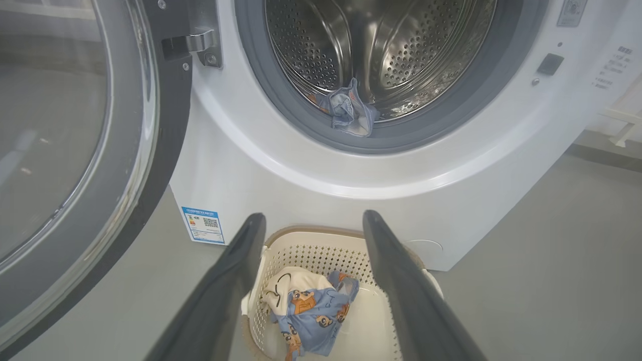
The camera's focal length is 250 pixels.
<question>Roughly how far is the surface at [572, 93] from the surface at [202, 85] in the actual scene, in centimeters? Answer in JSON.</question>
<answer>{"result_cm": 44}</answer>
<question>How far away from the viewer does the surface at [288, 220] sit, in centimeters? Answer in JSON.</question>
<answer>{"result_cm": 45}</answer>
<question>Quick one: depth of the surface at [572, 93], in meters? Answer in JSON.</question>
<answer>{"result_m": 0.28}</answer>
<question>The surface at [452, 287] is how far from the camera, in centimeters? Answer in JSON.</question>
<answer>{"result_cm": 54}</answer>
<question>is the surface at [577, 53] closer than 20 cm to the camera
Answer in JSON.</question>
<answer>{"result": false}</answer>
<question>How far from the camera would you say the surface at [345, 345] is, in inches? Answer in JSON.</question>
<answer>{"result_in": 17}</answer>
